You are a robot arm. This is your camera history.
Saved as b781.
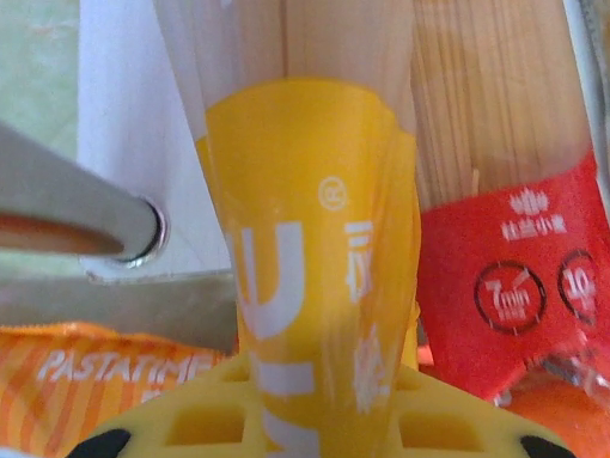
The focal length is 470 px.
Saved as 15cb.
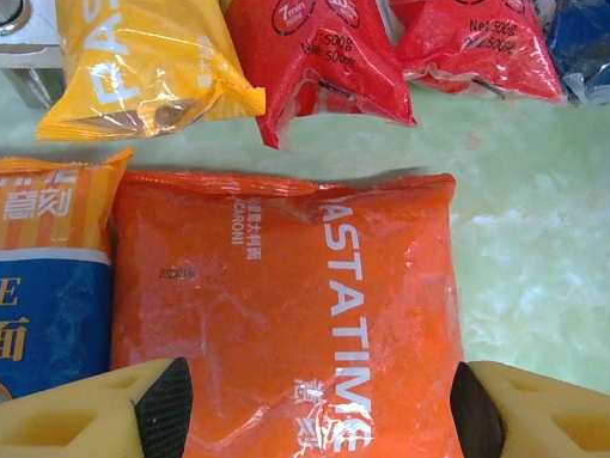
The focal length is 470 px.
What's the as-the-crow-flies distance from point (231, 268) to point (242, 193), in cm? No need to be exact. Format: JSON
{"result_cm": 5}
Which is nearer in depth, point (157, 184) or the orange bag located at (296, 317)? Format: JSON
{"result": "orange bag located at (296, 317)"}
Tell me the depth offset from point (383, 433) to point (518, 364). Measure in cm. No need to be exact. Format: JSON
{"result_cm": 7}
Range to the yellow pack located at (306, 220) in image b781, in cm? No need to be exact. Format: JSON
{"result_cm": 5}
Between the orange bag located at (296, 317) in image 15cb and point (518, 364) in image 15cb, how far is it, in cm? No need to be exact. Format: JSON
{"result_cm": 15}
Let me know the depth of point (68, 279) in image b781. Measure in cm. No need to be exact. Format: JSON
{"result_cm": 25}
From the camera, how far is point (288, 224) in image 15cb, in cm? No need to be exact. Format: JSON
{"result_cm": 22}
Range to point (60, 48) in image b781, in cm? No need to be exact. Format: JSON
{"result_cm": 27}
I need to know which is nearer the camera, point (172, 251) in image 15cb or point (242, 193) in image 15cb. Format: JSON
{"result": "point (172, 251) in image 15cb"}
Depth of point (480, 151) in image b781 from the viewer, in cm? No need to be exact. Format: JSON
{"result_cm": 15}
